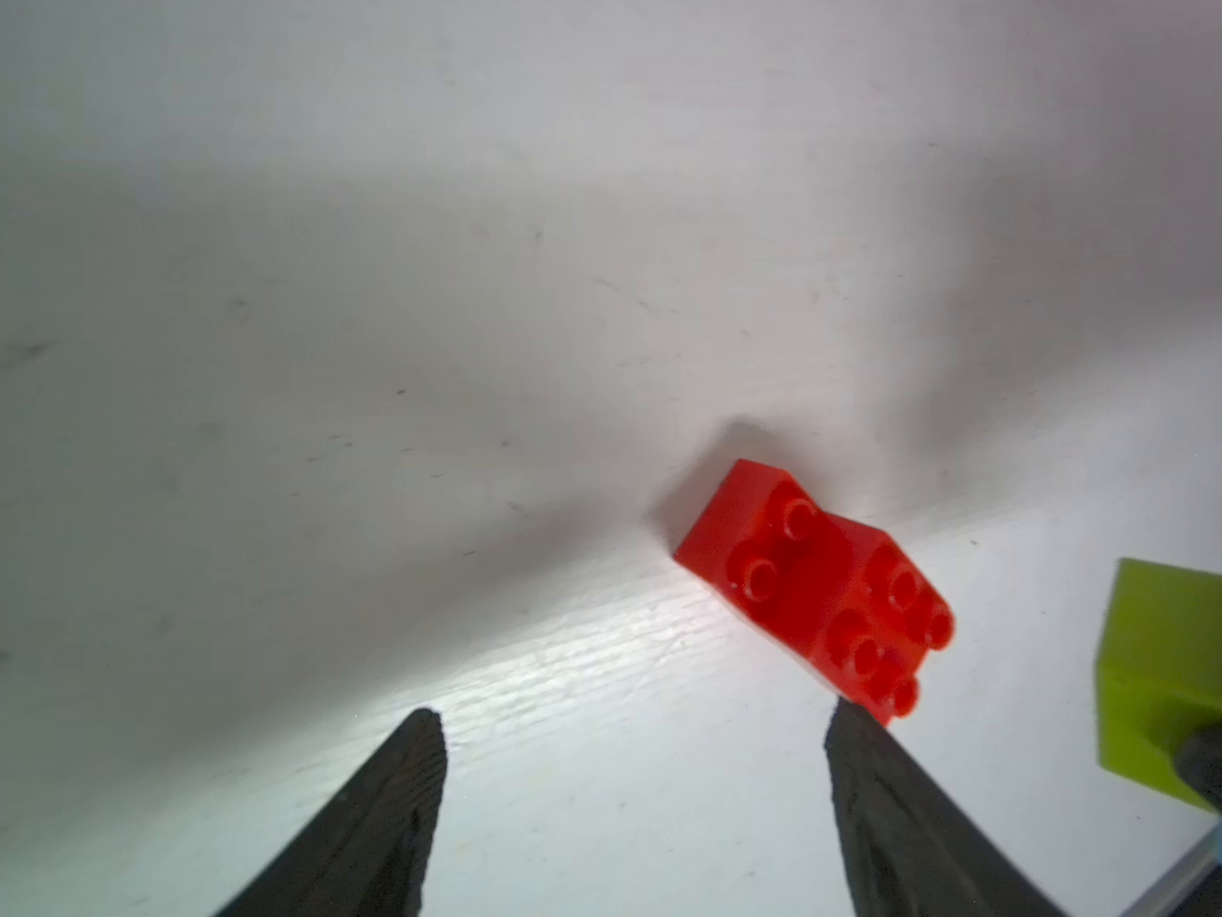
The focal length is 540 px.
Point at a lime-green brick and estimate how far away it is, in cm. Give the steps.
Pixel: (1164, 711)
Edge pixels: (1149, 786), (1185, 568)
Size in the image = √((1185 − 1149)² + (786 − 568)²) = 221 px
Real size ≈ 4.5 cm
Distance from the camera = focal length × real size / size in the image = 540 × 4.5 / 221 = 11.0 cm
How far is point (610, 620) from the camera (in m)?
0.13
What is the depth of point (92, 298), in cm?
8.8
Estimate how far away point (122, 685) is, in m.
0.10
